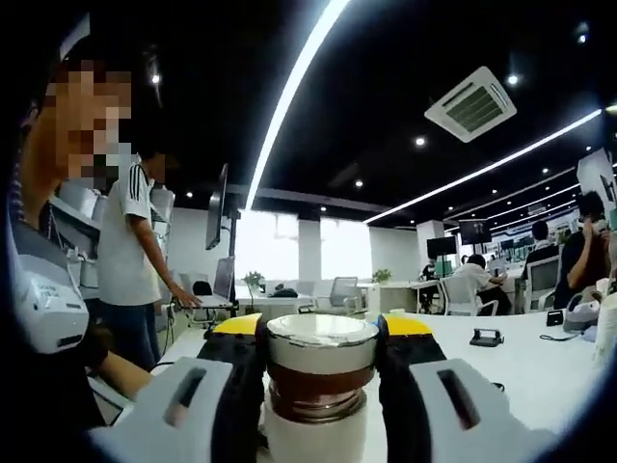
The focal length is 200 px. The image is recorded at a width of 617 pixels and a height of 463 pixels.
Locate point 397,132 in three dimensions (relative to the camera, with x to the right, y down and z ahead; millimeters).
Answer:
(1171, -1384, 2590)

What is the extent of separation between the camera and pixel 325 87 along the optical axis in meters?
1.923

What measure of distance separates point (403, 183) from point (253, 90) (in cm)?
338.6

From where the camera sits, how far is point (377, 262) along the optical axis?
5.326m

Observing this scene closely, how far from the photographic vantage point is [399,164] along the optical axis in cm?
335.6

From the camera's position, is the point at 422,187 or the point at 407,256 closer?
the point at 422,187

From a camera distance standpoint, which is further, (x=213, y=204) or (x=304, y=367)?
(x=213, y=204)

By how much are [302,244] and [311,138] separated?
9.401 ft

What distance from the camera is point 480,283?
5.149ft

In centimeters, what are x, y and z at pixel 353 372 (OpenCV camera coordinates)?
(1.7, 6.8, 7.6)

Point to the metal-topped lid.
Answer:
(322, 342)

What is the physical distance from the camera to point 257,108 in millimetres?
2168

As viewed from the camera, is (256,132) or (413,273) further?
(413,273)

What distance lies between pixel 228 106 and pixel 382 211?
4252 millimetres

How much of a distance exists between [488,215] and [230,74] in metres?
7.002

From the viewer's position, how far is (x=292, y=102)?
2150 mm

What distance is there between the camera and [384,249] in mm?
5491

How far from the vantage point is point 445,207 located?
495.6 centimetres
